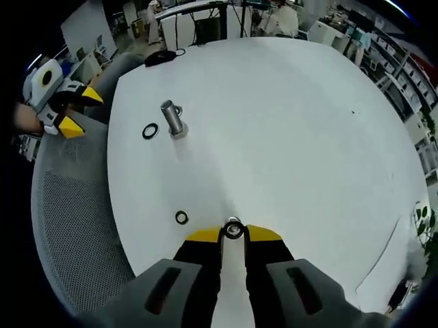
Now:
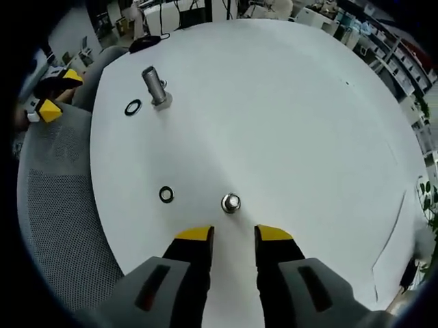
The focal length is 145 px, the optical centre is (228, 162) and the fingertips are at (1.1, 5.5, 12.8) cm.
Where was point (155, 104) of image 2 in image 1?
[172, 134]
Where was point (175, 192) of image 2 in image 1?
[189, 216]
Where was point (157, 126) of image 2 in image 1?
[173, 154]
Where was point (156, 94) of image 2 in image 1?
[173, 126]
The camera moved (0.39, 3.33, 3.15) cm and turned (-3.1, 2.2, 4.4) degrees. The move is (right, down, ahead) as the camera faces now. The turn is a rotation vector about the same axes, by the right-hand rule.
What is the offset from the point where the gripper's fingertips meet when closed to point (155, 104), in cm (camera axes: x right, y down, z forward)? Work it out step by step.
Match in image 1: (172, 134)
Lens distortion: too large to triangulate
Estimated depth ~ 18.1 cm
Right of the camera ~ -10.7 cm
Down from the camera ~ -8.6 cm
From the fingertips = (right, down, depth) - fingertips = (-10.7, -8.6, 18.1) - (1.1, 5.5, 12.8) = (-11.8, -14.1, 5.3) cm
Between the fingers? no
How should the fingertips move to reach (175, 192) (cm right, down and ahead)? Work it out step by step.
Match in image 1: (189, 216)
Lens distortion: too large to triangulate
Estimated depth ~ 15.2 cm
Right of the camera ~ -5.9 cm
Down from the camera ~ 3.3 cm
From the fingertips = (right, down, depth) - fingertips = (-5.9, 3.3, 15.2) - (1.1, 5.5, 12.8) = (-7.0, -2.2, 2.4) cm
Between the fingers? no
